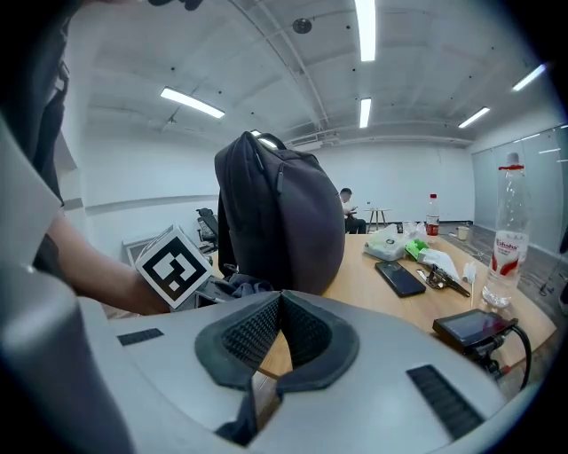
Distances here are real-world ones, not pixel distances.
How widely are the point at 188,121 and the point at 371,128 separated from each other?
5.006 m

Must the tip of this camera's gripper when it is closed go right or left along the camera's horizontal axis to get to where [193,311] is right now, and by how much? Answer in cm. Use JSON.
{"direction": "left", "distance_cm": 4.7}

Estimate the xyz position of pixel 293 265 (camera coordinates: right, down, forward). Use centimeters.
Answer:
(1.9, 6.5, 21.0)

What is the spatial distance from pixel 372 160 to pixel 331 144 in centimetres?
139.4

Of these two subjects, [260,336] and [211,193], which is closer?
[260,336]

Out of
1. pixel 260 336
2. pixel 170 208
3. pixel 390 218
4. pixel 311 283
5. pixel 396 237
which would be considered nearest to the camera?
pixel 260 336

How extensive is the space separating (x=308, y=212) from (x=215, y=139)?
443.8 centimetres

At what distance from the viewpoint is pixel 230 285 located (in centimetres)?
22.5

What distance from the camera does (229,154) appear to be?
8.97 inches

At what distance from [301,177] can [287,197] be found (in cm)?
5.6

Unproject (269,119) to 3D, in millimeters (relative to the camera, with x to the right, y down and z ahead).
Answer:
(-334, -2966, 3188)

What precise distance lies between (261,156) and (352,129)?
463.0 cm

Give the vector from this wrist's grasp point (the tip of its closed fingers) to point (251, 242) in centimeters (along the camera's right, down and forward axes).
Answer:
(-4.4, -2.3, 11.9)

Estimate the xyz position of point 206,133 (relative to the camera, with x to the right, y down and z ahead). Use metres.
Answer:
(-1.995, -2.447, 2.902)

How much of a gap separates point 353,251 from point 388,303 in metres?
0.329

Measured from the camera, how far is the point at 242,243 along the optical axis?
23.7 cm

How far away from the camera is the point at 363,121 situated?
242.7 centimetres

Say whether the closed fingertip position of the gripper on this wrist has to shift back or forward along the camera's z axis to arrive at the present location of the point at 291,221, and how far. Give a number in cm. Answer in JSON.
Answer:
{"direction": "forward", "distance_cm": 9.8}

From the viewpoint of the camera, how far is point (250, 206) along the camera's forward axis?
210mm

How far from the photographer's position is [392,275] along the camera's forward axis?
0.989ft

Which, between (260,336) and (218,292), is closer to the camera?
(260,336)

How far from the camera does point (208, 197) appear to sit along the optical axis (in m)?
3.534

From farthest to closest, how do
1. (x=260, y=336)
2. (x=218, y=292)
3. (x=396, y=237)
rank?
1. (x=396, y=237)
2. (x=218, y=292)
3. (x=260, y=336)

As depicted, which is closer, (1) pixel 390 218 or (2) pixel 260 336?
(2) pixel 260 336

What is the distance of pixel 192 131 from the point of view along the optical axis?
2.631 meters

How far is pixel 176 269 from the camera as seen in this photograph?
0.396 ft

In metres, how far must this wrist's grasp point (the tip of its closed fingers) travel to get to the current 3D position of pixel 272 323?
0.028
